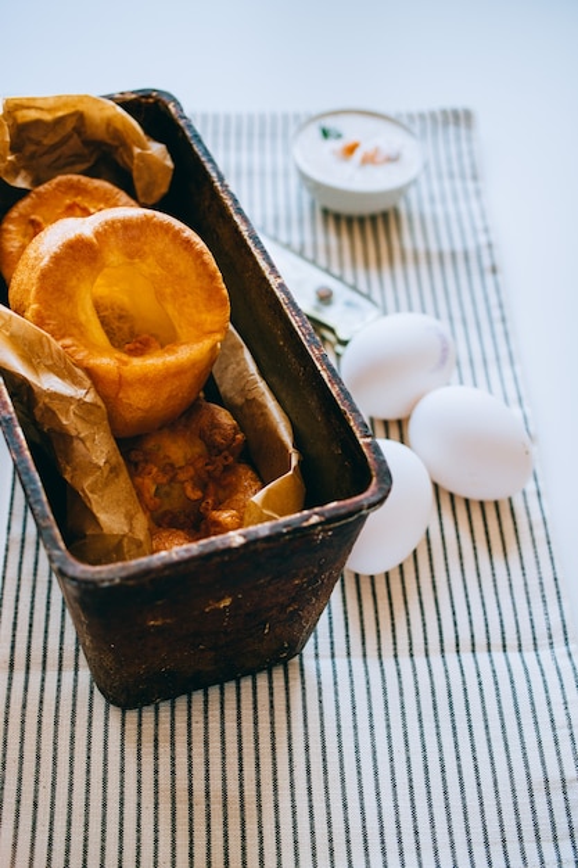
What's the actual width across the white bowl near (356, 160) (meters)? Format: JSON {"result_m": 0.068}
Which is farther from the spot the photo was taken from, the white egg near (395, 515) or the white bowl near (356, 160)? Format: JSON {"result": "white bowl"}
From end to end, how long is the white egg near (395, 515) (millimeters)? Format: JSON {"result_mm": 52}
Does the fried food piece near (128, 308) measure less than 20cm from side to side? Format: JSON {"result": true}
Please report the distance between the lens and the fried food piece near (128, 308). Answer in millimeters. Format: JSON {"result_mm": 525}
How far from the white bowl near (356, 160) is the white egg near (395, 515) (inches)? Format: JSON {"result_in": 9.3}
